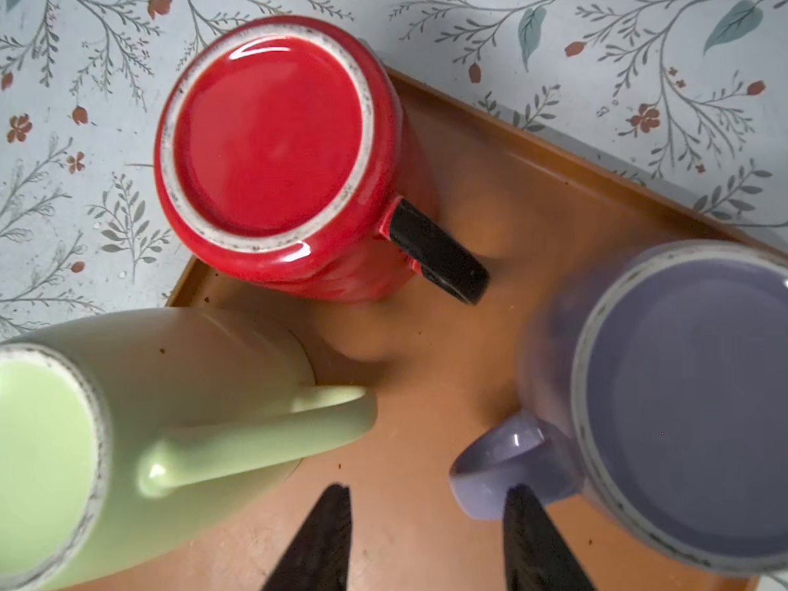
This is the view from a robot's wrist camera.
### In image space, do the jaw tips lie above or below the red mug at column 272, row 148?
Below

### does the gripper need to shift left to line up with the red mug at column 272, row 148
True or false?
True

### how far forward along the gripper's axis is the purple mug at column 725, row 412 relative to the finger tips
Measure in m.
Roughly 0.019 meters

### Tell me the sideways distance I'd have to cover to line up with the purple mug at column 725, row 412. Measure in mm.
Right: 75 millimeters

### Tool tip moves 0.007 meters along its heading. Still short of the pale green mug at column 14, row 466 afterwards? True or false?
True

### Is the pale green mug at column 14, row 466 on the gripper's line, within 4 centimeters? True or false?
False

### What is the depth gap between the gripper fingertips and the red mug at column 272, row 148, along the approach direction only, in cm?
Roughly 7.5 centimeters

